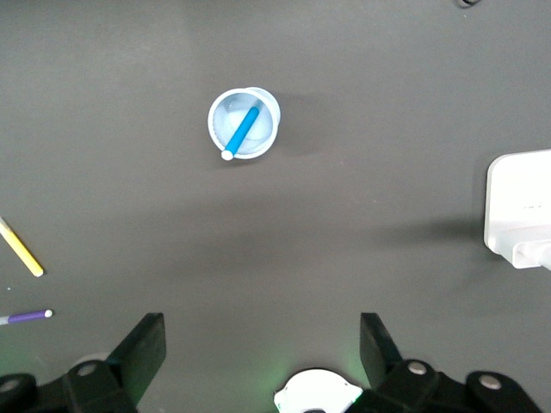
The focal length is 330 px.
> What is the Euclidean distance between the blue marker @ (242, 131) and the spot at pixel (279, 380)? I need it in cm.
54.4 cm
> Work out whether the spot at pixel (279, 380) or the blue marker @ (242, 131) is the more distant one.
The spot at pixel (279, 380)
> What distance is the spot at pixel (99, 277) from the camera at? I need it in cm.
65.8 cm
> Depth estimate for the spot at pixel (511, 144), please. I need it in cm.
50.8 cm
